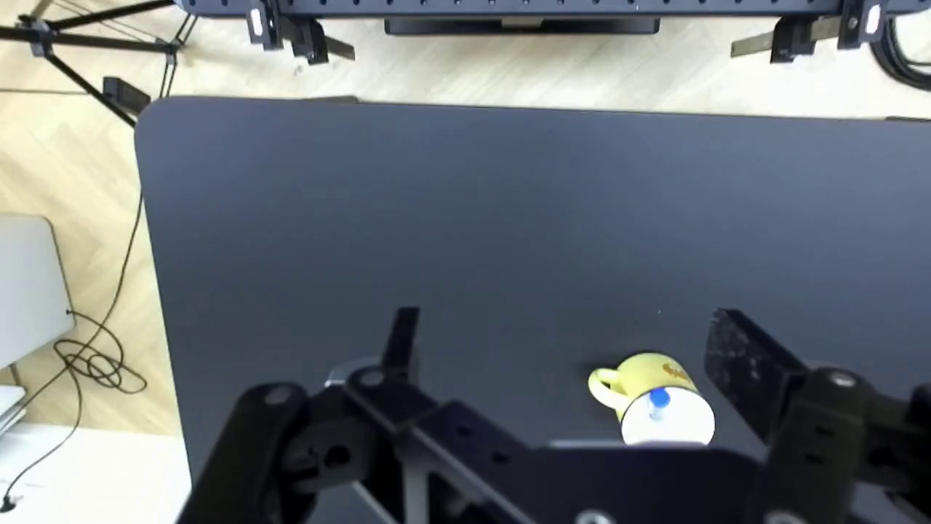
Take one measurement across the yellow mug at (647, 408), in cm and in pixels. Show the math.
Real size ≈ 8.6 cm
Opposite edges: (621, 427), (690, 379)
Size in the image = √((690 - 621)² + (427 - 379)²) = 84 px
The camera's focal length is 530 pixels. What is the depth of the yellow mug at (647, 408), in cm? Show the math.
Depth = focal length · real size / size in the image = 530 · 8.6 / 84 = 54.3 cm
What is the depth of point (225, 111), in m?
0.55
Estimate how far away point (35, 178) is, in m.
1.41
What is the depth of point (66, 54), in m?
1.26
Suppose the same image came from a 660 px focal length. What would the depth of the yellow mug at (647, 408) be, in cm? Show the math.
Depth = focal length · real size / size in the image = 660 · 8.6 / 84 = 67.6 cm
